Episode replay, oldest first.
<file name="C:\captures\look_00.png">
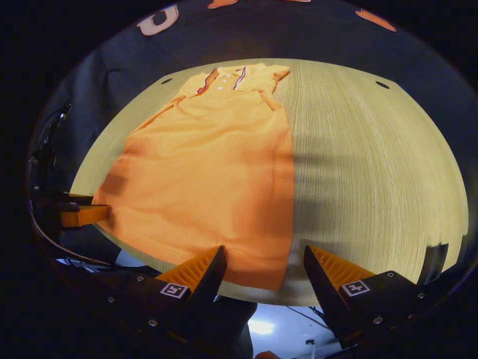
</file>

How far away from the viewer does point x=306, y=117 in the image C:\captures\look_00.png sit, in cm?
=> About 21.9 cm.
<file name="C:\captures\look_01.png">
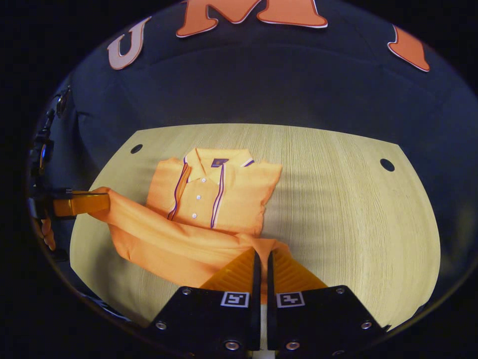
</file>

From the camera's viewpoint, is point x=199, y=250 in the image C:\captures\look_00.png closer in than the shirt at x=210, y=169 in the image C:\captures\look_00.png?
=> yes
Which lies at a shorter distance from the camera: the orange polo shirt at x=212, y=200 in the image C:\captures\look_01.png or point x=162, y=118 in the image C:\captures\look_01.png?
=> It's the orange polo shirt at x=212, y=200 in the image C:\captures\look_01.png.
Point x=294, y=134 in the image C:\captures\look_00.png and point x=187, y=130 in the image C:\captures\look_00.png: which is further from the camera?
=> Point x=187, y=130 in the image C:\captures\look_00.png is deeper.
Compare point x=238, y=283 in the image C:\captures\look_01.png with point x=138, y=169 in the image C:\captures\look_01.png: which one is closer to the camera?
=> Closer: point x=238, y=283 in the image C:\captures\look_01.png
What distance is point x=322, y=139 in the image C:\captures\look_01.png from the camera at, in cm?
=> 41.1 cm, roughly.
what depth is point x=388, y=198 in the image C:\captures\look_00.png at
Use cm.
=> About 12.9 cm from the camera.
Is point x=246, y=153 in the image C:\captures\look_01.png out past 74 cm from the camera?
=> no
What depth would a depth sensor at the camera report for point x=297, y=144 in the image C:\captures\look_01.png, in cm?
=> 40.5 cm, roughly.
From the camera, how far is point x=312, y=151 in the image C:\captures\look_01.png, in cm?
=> 37.8 cm or so.
